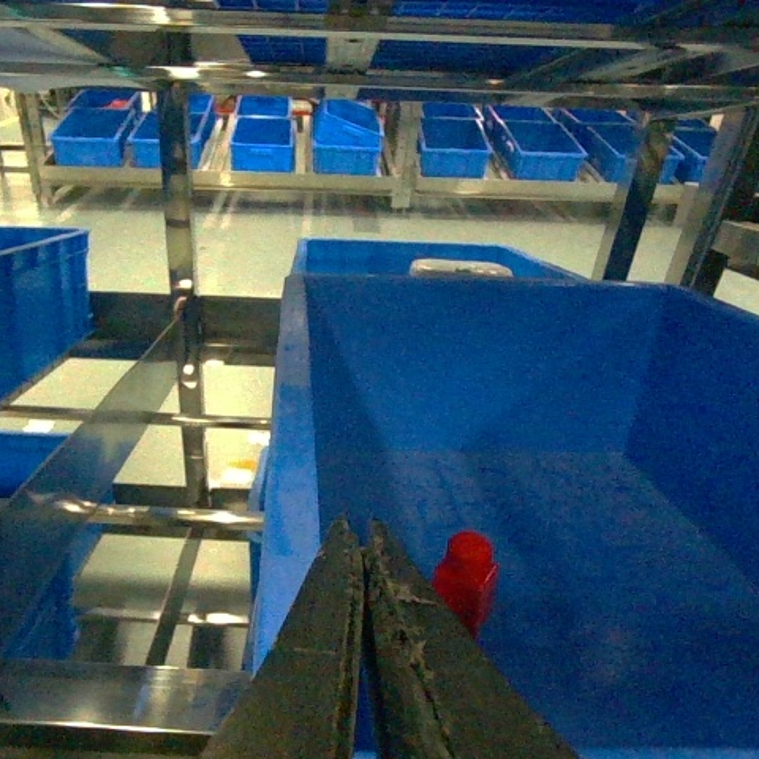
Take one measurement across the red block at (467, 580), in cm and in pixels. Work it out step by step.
Physical size ≈ 3.7 cm
Opposite edges: (438, 566), (493, 593)
Size in the image = √((493 - 438)² + (593 - 566)²) = 61 px
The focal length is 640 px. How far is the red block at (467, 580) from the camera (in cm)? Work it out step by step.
Distance from the camera = focal length × physical size / size in the image = 640 × 3.7 / 61 = 38.8 cm
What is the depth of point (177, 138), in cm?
88.4
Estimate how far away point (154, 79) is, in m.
0.724
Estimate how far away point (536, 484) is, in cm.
55.6
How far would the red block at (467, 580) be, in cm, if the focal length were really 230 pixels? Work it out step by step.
Distance from the camera = focal length × physical size / size in the image = 230 × 3.7 / 61 = 14.0 cm
